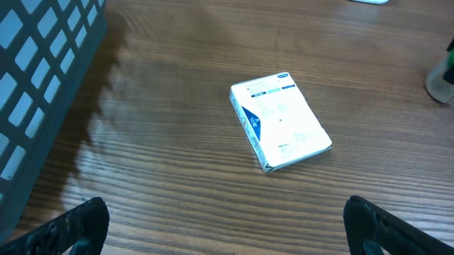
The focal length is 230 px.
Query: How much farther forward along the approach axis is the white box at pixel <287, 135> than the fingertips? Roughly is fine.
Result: Around 15 centimetres forward.
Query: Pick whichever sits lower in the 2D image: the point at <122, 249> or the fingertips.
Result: The point at <122, 249> is lower in the 2D image.
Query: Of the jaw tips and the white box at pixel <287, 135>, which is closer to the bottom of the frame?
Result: The jaw tips are nearer the bottom of the frame than the white box at pixel <287, 135>.
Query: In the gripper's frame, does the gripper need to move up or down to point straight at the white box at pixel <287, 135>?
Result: The gripper should go down.
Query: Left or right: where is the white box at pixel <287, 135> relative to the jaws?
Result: Right, I think.
